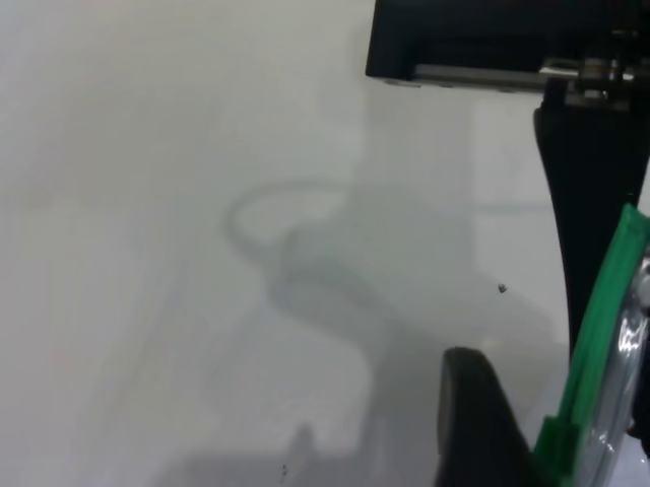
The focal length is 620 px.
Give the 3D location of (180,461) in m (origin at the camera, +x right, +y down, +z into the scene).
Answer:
(-0.069, 0.096, 0.285)

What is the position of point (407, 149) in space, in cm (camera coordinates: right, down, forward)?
(4.4, -5.8, 35.8)

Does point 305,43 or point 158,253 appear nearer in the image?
point 158,253

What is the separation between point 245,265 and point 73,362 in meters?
0.093

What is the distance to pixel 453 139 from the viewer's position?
0.364 metres

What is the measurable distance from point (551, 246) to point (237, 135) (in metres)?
0.186

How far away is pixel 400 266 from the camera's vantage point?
0.329 meters

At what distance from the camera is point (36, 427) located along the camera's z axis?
28.5 cm

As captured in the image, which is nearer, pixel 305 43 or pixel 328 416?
pixel 328 416

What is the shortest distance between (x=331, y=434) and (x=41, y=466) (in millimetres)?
130

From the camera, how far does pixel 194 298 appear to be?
313 mm

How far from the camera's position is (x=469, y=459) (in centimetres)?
8.6

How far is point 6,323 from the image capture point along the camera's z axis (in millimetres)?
300

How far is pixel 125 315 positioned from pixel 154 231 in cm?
4.6

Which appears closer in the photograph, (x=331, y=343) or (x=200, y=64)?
(x=331, y=343)

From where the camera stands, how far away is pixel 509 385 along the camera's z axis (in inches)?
12.33

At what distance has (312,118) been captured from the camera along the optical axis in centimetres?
36.0
